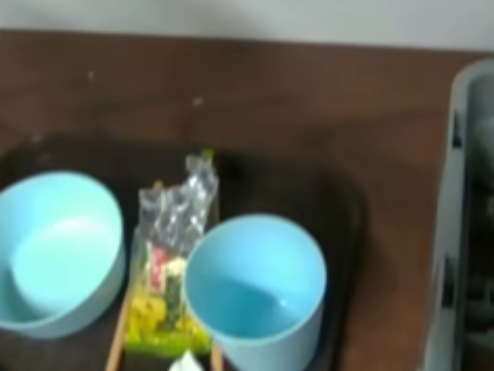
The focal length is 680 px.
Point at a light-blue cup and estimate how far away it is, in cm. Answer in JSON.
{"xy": [256, 277], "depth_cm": 40.7}
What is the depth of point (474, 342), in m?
0.388
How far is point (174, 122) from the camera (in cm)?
56.8
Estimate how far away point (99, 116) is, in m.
0.593
